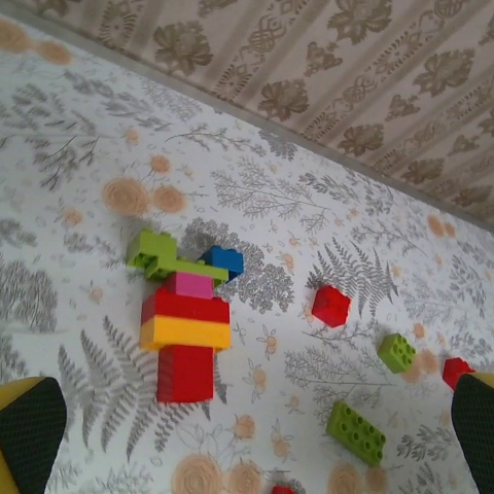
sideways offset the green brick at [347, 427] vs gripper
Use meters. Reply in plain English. Lining my fingers up with the green brick at [347, 427] takes a sideways move of 0.088m to the right.
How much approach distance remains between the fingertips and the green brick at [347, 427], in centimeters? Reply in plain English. The forward distance from the fingertips along the tool axis to the green brick at [347, 427] is 19.1cm.
